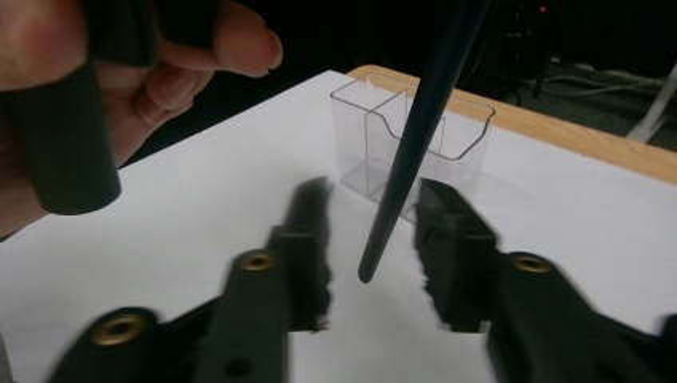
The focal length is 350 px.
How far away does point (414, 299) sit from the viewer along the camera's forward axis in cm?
26.5

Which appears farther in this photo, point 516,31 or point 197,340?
point 516,31

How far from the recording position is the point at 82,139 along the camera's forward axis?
0.107 m

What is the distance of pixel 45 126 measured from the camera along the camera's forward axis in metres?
0.100

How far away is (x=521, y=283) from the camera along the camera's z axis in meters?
0.063

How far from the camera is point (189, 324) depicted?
6.5 centimetres

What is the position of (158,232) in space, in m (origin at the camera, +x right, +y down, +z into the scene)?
(-0.177, 0.041, 0.341)

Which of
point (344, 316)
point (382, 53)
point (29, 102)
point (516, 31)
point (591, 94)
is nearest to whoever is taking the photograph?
point (29, 102)

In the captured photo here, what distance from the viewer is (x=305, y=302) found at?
0.255 ft

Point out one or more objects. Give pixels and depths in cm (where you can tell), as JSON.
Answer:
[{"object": "clear two-part holder", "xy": [384, 147]}, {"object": "white sheet", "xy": [198, 208], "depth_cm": 36.1}]

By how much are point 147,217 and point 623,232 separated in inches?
17.52

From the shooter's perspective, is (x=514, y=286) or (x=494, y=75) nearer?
(x=514, y=286)

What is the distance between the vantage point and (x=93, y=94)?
10.6cm

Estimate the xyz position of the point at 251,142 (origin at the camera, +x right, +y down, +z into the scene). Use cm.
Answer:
(-11.1, -6.2, 44.7)

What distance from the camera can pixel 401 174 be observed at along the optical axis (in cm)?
8.7

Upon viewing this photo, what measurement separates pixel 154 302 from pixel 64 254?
12.5 cm

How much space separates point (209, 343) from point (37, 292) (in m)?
0.351
